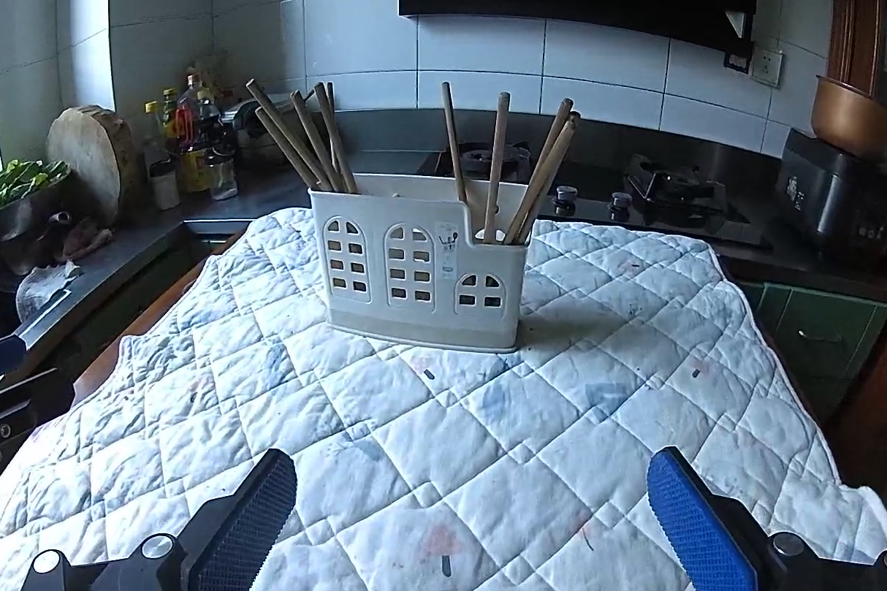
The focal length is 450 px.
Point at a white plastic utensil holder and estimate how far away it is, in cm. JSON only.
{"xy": [410, 271], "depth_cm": 38.6}
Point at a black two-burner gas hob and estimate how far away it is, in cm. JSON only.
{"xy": [650, 195], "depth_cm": 86.5}
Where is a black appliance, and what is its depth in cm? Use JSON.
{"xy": [836, 199], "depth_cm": 66.3}
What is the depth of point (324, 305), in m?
0.482
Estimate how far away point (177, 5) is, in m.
0.804
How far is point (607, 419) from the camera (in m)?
0.354
